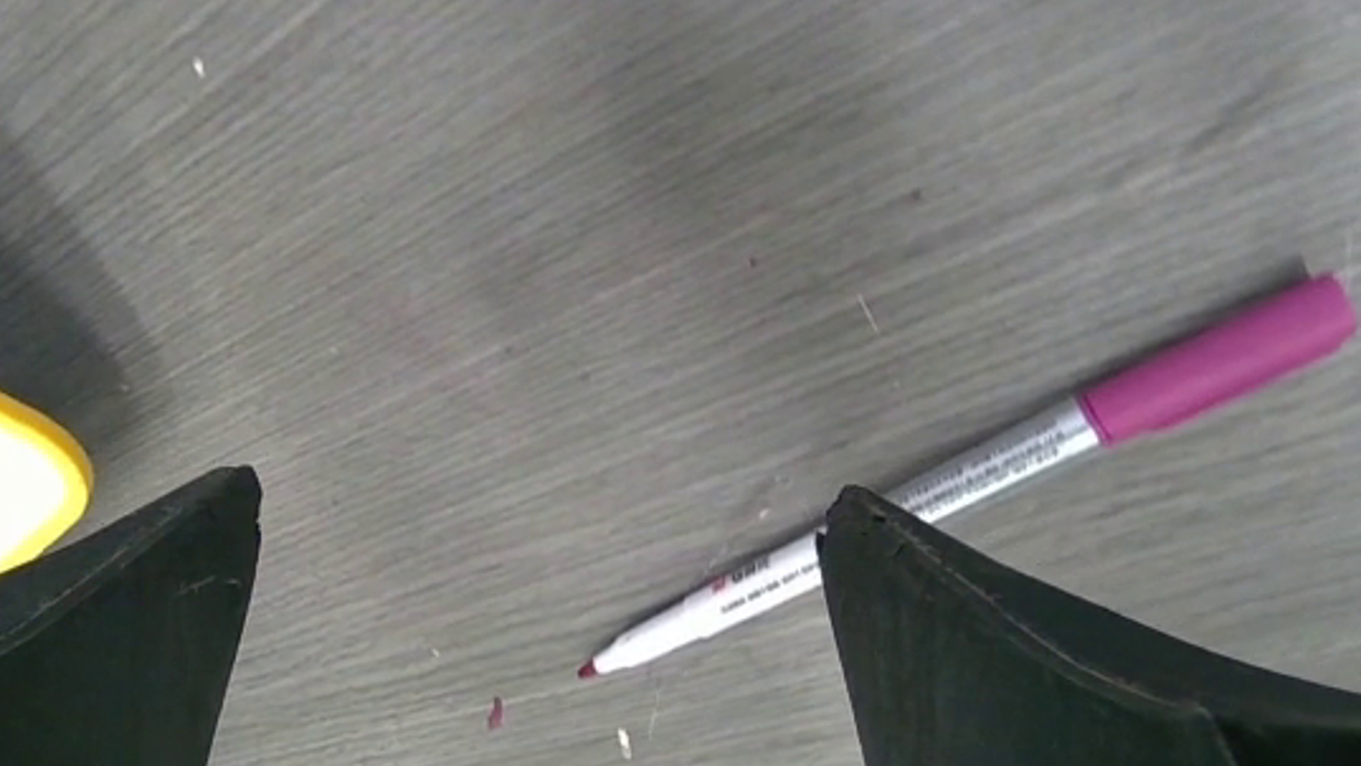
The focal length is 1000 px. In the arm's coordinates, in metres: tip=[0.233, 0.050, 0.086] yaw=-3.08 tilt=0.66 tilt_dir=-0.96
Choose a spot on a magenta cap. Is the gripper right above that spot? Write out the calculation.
Magenta cap: at (1286, 333)
Spot straight below the gripper: (668, 367)
Gap right in the image ≈ 0.109 m
Gap up in the image ≈ 0.021 m
Image right, in the arm's axes = (cos(yaw), sin(yaw)) = (cos(-3.08), sin(-3.08)) = (-0.998, -0.062)
Image up, in the arm's axes = (-sin(yaw), cos(yaw)) = (0.062, -0.998)
Move = gap right × image right + gap up × image up = 0.109 × (-0.998, -0.062) + 0.021 × (0.062, -0.998) = (-0.107, -0.028) m
Target = tip + move = (0.233, 0.050) + (-0.107, -0.028) = (0.126, 0.022) m
Distance to move = √((-0.107)² + (-0.028)²) = 0.111 m
Lined up (within 0.02 m)? 0.111 ≥ 0.02, so no
